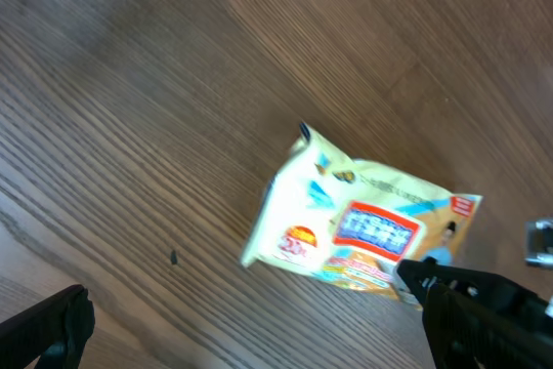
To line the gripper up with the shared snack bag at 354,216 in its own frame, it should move 8.7 centimetres right and 8.5 centimetres down.
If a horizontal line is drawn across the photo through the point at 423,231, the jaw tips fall below it.
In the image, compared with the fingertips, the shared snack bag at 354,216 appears higher.
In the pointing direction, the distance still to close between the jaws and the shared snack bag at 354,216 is 18.6 centimetres.
